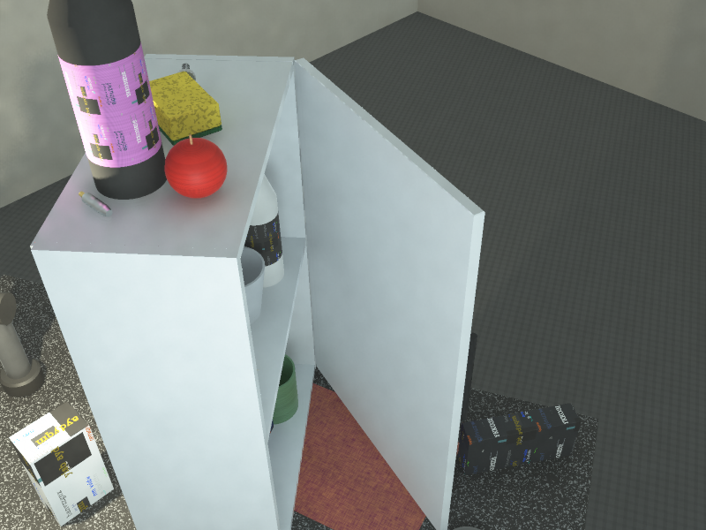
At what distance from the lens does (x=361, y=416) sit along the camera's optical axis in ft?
4.294

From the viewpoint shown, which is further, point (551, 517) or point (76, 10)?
point (551, 517)

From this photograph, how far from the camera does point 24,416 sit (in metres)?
1.363

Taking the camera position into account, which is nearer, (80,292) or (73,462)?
(80,292)

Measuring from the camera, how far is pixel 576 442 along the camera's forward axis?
1304mm

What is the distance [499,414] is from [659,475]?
3.858ft

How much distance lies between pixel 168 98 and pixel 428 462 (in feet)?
1.992

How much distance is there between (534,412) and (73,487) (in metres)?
0.712

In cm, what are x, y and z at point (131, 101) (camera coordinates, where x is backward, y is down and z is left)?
(-74.8, -15.5, 20.9)

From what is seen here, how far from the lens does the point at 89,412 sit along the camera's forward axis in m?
1.367

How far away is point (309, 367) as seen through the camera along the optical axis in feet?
4.656

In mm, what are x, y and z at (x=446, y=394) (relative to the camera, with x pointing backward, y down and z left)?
(-986, 161, -116)

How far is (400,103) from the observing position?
3.861 metres

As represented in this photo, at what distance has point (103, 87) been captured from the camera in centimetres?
72.6

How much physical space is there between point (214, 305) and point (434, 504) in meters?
0.550

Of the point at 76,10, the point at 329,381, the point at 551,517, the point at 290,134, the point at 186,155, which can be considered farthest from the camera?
the point at 329,381

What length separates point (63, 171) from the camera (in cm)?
342.3
